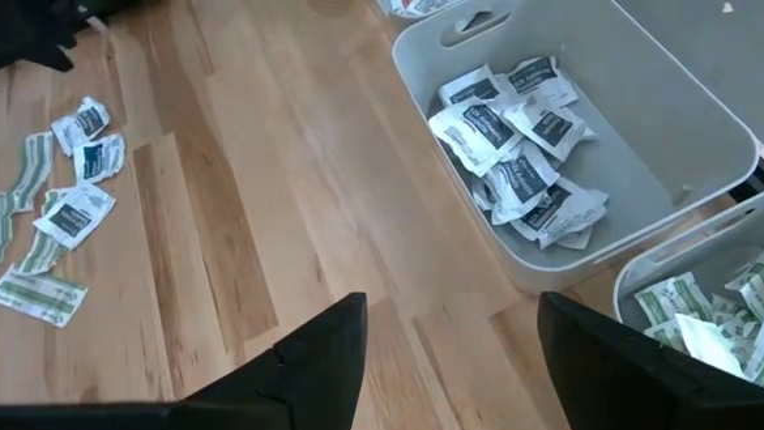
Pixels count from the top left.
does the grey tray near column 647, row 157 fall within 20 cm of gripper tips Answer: no
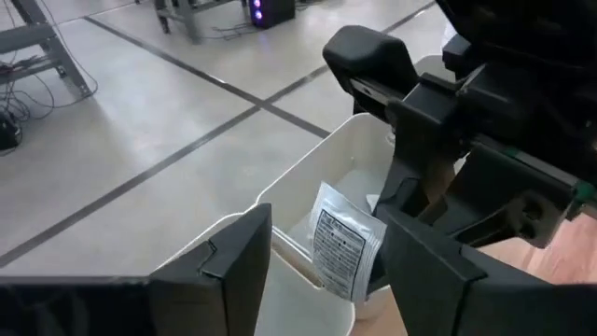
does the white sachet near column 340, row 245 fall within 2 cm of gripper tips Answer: yes
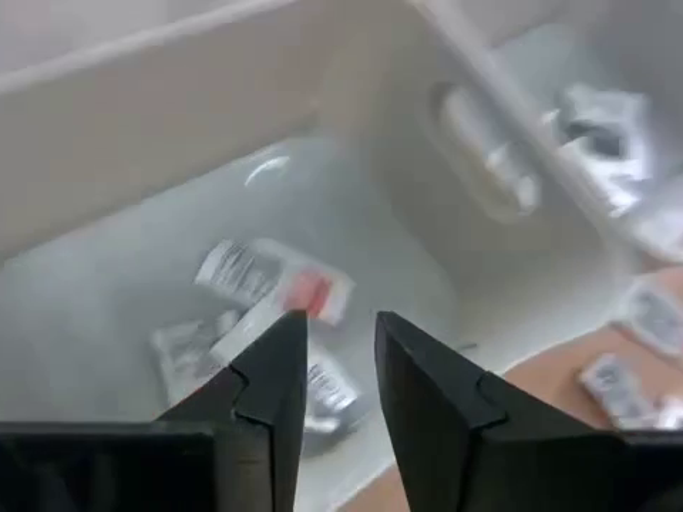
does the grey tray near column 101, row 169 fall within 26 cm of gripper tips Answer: yes
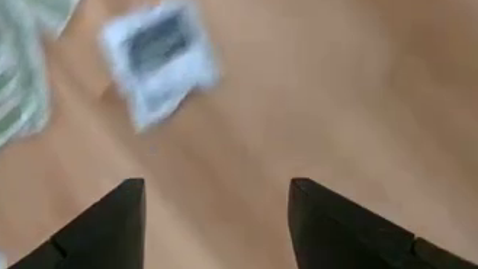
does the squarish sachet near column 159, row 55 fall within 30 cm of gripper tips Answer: yes
